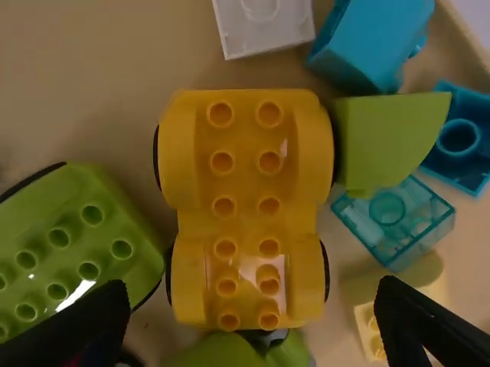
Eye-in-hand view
If the green block @ [387, 133] were shoved to the right across the picture, would it head toward the middle or the edge?
A: the middle
B: the edge

B: the edge

If the yellow block @ [246, 156] drifted to the left in the image, would it gain clearance from the green block @ [387, 133]?
A: yes
B: no

A: yes

